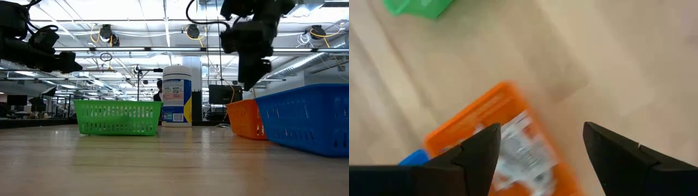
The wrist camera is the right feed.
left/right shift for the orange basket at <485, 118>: left 6 cm
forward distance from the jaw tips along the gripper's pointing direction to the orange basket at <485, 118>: 10 cm
